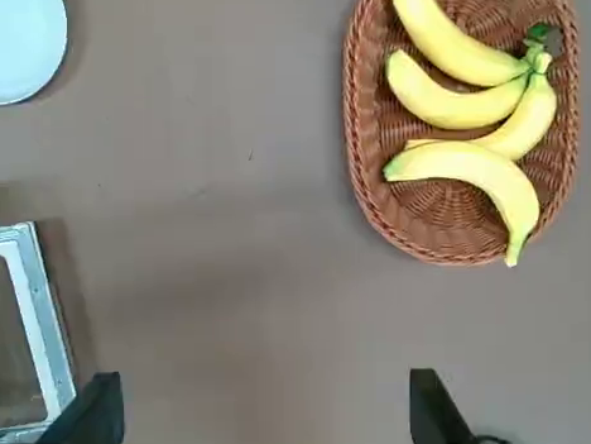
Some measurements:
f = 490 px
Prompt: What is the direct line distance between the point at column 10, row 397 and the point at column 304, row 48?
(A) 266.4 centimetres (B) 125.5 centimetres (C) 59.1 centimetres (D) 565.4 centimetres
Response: C

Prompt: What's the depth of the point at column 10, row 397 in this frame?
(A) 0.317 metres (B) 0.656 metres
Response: B

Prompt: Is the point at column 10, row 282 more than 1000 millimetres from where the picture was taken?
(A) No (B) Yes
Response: A

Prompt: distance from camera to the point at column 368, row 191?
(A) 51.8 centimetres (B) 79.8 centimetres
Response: A

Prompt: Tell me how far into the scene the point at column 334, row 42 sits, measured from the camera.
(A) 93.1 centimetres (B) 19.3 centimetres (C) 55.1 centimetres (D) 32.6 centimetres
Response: C

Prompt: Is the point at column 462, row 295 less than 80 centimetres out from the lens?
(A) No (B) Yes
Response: B

